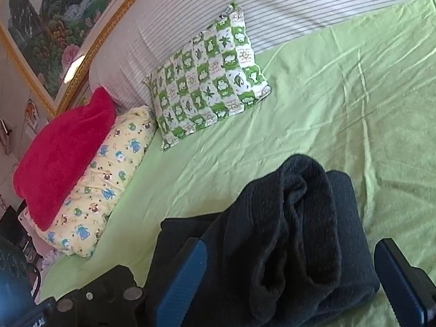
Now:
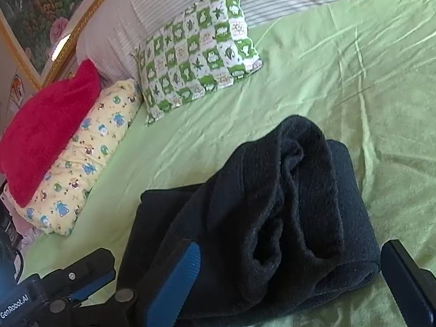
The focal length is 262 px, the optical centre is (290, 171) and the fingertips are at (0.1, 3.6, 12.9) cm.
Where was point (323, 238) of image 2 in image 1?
[323, 265]
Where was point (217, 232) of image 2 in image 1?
[230, 261]
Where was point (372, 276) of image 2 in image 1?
[369, 296]
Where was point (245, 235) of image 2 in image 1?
[254, 265]
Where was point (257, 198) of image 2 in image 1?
[264, 232]
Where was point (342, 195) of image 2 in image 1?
[342, 224]
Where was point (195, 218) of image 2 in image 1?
[211, 247]
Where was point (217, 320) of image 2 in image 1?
out of view
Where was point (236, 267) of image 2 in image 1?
[247, 291]
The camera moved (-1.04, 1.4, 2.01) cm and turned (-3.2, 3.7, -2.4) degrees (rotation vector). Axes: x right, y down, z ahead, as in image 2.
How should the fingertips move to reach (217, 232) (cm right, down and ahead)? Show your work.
Same point in image 1: (230, 261)
Lens distortion: too large to triangulate
Depth ≈ 17.4 cm
Right of the camera ≈ -5.1 cm
Down from the camera ≈ 4.3 cm
Offset = (right, down, depth) − fingertips = (-5.1, 4.3, 17.4) − (0.1, 3.6, 12.9) = (-5.2, 0.7, 4.5) cm
Between the fingers? no
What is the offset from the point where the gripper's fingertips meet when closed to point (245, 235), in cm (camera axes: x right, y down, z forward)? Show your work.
Same point in image 1: (254, 265)
Lens distortion: too large to triangulate
Depth ≈ 15.4 cm
Right of the camera = (x − centre x) × depth / focal length = (245 − 290) × 15.4 / 262 = -2.6 cm
Down from the camera = (y − centre y) × depth / focal length = (235 − 171) × 15.4 / 262 = 3.8 cm
Offset = (right, down, depth) − fingertips = (-2.6, 3.8, 15.4) − (0.1, 3.6, 12.9) = (-2.7, 0.2, 2.5) cm
Between the fingers? no
